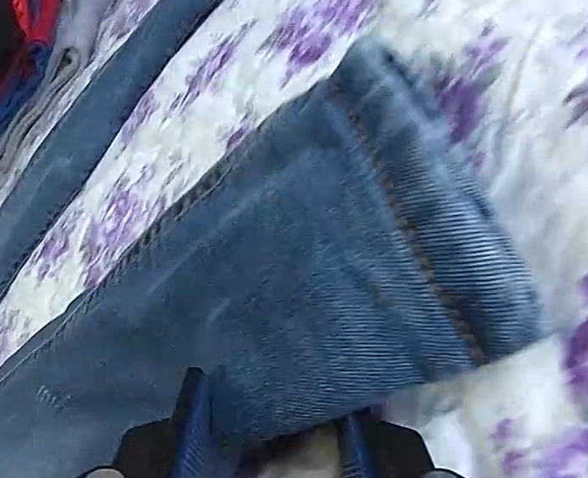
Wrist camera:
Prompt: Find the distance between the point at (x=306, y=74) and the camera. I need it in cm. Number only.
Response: 19.9

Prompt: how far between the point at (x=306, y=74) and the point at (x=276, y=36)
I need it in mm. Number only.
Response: 43

